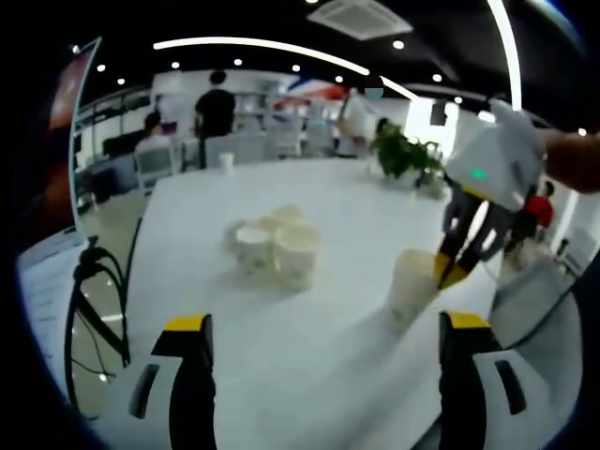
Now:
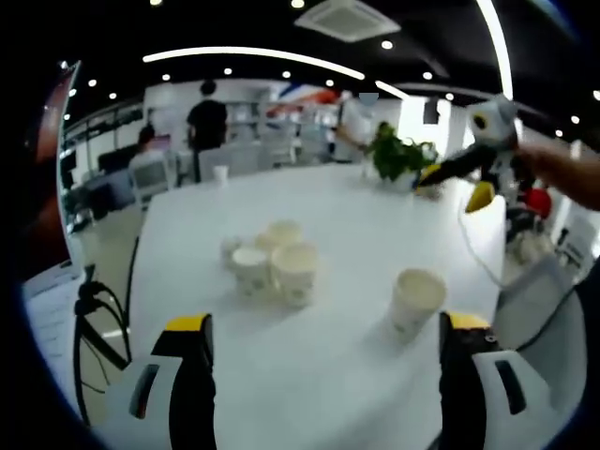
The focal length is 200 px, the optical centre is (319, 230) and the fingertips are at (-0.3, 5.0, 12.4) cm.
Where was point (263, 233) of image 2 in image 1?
[267, 216]
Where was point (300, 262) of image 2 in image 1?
[302, 242]
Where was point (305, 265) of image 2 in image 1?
[307, 246]
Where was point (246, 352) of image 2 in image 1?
[243, 331]
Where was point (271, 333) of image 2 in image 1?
[270, 314]
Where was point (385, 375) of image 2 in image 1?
[382, 365]
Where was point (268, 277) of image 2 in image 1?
[270, 256]
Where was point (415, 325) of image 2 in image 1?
[414, 310]
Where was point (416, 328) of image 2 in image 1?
[415, 314]
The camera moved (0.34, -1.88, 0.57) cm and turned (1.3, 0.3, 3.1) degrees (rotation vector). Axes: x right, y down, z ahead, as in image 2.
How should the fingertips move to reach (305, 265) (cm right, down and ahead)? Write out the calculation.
Same point in image 1: (307, 246)
Lens distortion: small
With the camera's turn undone = (307, 246) rotated by (-1.3, -0.3, -3.1) degrees = (307, 251)
Shift in y = 251 − 265 = -14 px
Pixels from centre = 251 − 230 = 21 px
Depth = (focal length × move down − pixels from centre × move ahead) ÷ shift = (200 × (-1.88) − 21 × 0.57) ÷ (-14) = (-376 − 11.97) ÷ (-14) = -387.97 ÷ (-14) = 27.7 cm
Right of the camera = (x − centre x) × depth ÷ focal length = (305 − 319) × 27.7 ÷ 200 = -1.9 cm
Down from the camera = (y − centre y) × depth ÷ focal length = (265 − 230) × 27.7 ÷ 200 = 4.8 cm
From the fingertips = (right, down, depth) − fingertips = (-1.9, 4.8, 27.7) − (-0.3, 5.0, 12.4) = (-1.6, -0.2, 15.3) cm
Between the fingers? no
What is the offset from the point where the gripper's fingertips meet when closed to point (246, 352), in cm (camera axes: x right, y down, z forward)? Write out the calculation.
Same point in image 1: (243, 331)
Lens distortion: too large to triangulate
Depth ≈ 21.7 cm
Right of the camera ≈ -9.8 cm
Down from the camera ≈ 16.2 cm
From the fingertips = (right, down, depth) − fingertips = (-9.8, 16.2, 21.7) − (-0.3, 5.0, 12.4) = (-9.5, 11.2, 9.3) cm
Between the fingers? no
